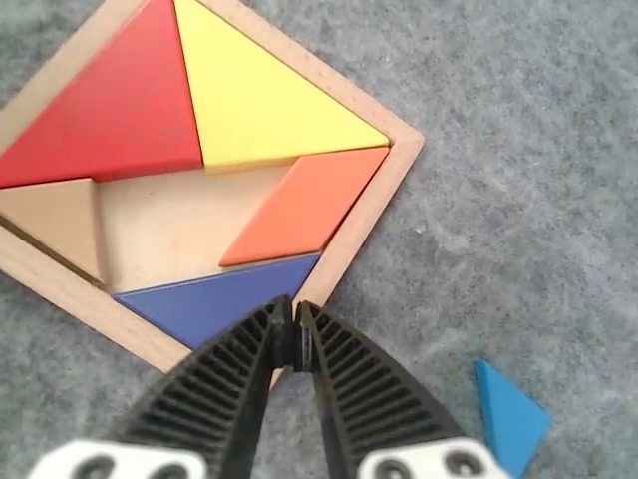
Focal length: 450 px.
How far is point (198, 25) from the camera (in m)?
0.162
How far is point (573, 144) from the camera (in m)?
0.202
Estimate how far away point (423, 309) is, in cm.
17.3
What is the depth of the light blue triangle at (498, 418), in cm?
17.4
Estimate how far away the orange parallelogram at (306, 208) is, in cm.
16.0
